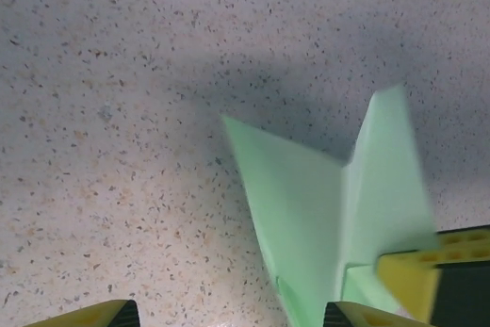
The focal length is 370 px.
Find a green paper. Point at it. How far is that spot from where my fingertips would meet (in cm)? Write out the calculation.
Where the fingertips would meet: at (231, 319), depth ~ 9.3 cm
Green paper: at (375, 220), depth ~ 21.2 cm
Forward = object depth - fingertip depth = 21.2 - 9.3 = 11.9 cm
Right of the fingertips ~ 8.5 cm
Down from the fingertips ~ -1.4 cm
Straight-line distance = sqrt(forward**2 + right**2 + down**2) = sqrt(11.9**2 + 8.5**2 + (-1.4)**2) = 14.7 cm
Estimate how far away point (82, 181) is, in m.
0.192
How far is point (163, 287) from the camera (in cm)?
21.2
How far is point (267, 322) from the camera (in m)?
0.245
